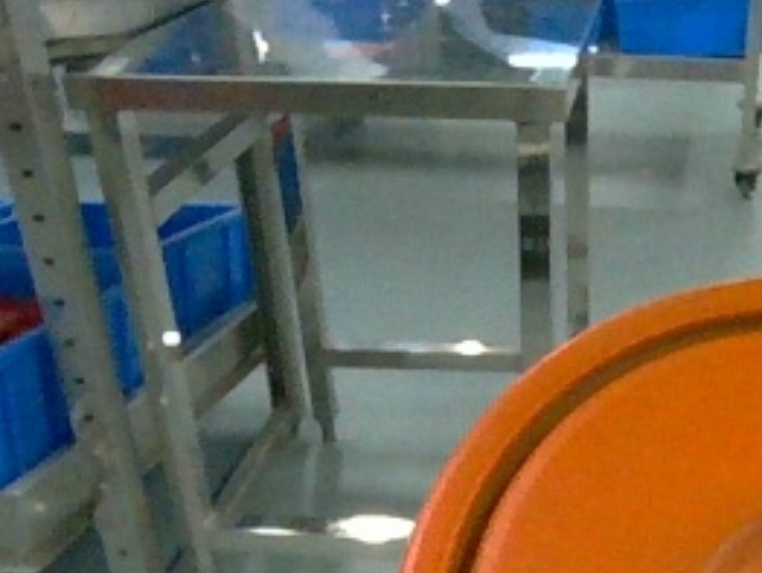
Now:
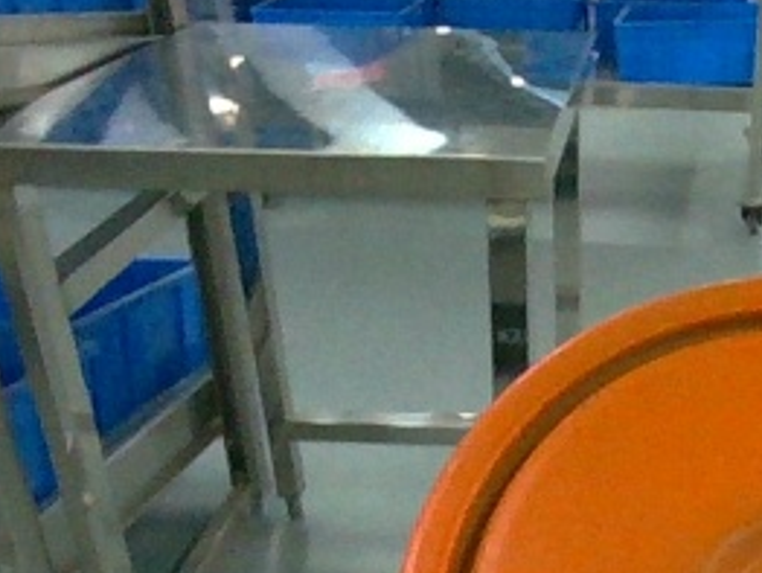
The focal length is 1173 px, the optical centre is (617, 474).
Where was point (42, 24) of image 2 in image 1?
out of view
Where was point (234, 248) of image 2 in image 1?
[279, 192]
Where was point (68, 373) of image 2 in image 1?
[155, 279]
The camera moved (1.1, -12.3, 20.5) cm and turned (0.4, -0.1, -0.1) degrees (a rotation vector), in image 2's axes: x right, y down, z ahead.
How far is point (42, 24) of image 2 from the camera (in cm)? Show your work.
Same point in image 1: out of view, so can't triangulate
Estimated depth ~ 129.3 cm
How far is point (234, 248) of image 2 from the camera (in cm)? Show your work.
Same point in image 1: (279, 192)
Lens distortion: small
With the camera's turn undone = (279, 192) rotated by (-0.4, 0.1, 0.1) degrees = (282, 200)
Parallax in x = 282 - 234 = 48 px
Pixels from centre = 282 - 617 = -335 px
Depth = (focal length * move right - pixels from centre * move ahead) / parallax = (1173 * 1.1 - (-335) * 20.5) / 48 = (1290.3 - (-6867.5)) / 48 = 8157.8 / 48 = 170.0 cm
